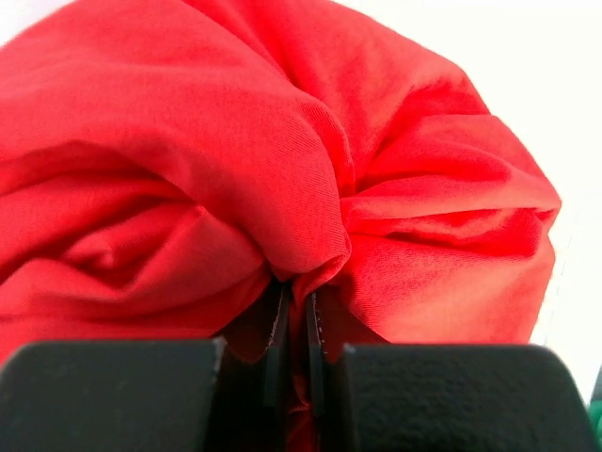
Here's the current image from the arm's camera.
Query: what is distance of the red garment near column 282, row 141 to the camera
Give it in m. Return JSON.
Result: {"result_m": 0.104}
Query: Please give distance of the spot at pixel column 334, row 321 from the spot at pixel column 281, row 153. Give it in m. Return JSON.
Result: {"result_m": 0.048}
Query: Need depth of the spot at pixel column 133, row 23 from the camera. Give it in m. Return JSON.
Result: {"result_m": 0.116}
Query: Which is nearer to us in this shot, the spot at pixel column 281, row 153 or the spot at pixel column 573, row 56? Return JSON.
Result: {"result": "spot at pixel column 281, row 153"}
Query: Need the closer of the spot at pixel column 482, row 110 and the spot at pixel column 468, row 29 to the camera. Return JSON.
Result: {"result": "spot at pixel column 482, row 110"}
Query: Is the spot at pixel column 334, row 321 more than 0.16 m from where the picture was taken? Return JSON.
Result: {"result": false}
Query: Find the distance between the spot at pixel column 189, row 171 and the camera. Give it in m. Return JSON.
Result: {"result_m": 0.104}
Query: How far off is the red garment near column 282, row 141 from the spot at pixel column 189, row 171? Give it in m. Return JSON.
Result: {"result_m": 0.028}
